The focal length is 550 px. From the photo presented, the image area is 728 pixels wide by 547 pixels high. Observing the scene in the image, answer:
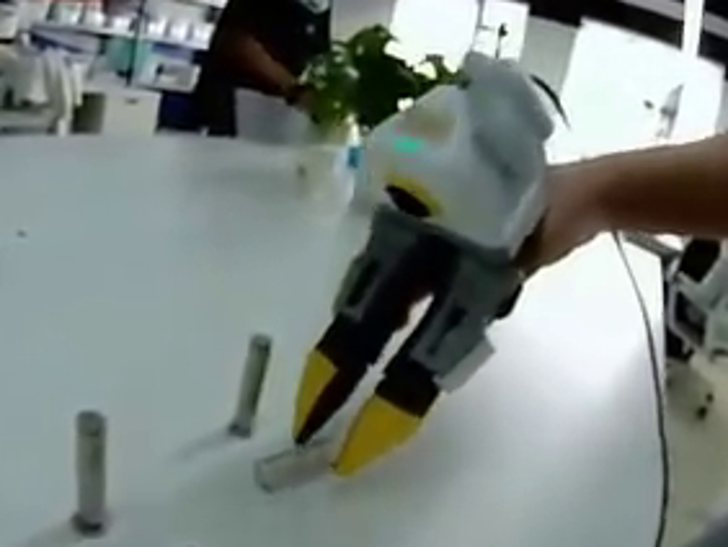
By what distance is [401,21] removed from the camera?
17.836ft

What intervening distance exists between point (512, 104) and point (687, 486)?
2.586 meters

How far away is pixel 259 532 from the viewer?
8.68 inches

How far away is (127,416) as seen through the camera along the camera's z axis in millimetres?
269

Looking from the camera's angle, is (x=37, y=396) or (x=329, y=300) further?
(x=329, y=300)

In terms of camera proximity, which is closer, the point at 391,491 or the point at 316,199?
the point at 391,491

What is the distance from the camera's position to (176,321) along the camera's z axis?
0.388 metres

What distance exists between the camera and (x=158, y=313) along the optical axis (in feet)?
1.281

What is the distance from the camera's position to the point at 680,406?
2.934 m

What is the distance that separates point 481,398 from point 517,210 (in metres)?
0.216

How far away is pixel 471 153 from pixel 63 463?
0.228 metres

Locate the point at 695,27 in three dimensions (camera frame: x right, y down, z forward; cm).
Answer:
(293.8, -218.3, 377.1)

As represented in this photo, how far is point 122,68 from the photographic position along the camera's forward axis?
12.452ft

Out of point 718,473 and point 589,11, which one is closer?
point 718,473

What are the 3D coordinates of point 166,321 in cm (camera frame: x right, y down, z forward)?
(-14.5, 3.4, 38.4)

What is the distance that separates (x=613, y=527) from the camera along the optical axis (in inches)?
11.29

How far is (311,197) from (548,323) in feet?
1.540

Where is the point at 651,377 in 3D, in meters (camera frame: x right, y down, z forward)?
(0.334, 0.109, 0.559)

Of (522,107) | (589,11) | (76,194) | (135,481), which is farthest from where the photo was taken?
(589,11)

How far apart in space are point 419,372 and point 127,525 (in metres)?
0.149

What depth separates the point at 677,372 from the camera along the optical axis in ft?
11.415

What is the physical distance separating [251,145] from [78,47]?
11.936ft

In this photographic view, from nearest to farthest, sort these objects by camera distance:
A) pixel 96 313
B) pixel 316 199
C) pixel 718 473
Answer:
pixel 96 313, pixel 316 199, pixel 718 473
